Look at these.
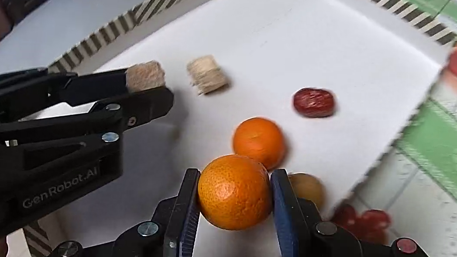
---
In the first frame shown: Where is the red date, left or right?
right

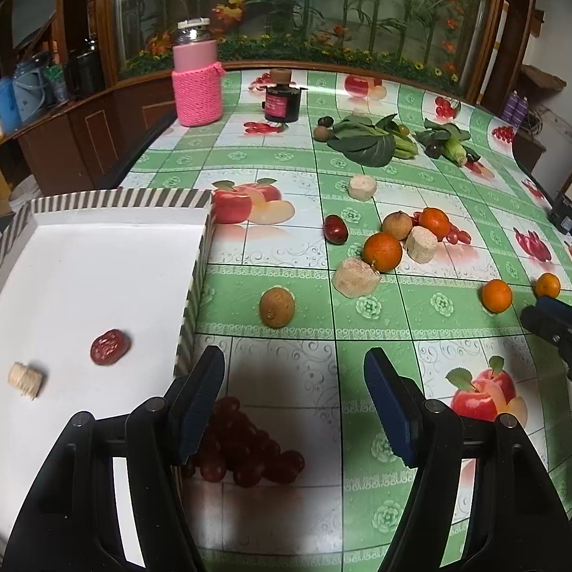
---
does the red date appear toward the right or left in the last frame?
left

